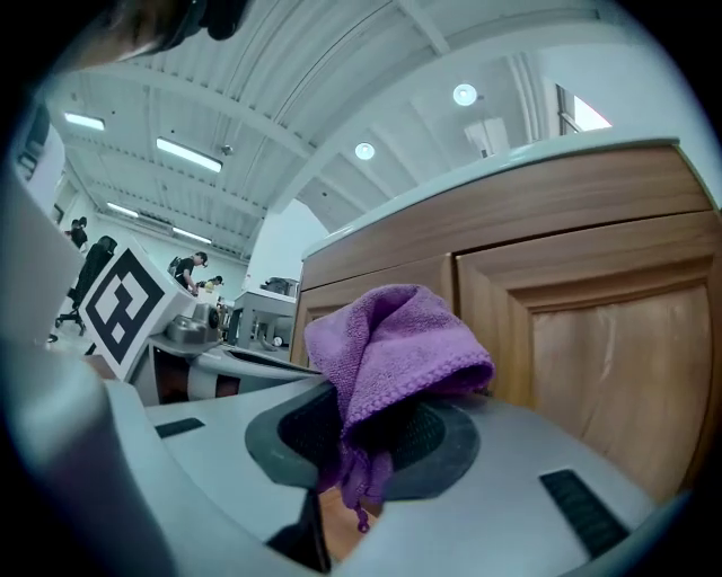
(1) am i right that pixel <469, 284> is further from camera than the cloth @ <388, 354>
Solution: yes
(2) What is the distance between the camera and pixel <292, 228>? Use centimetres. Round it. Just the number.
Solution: 369
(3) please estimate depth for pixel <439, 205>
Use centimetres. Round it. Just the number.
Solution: 15
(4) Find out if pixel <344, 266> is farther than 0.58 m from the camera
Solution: no
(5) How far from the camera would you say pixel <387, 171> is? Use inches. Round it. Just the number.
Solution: 207
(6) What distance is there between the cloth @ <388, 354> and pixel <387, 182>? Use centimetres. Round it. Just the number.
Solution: 697
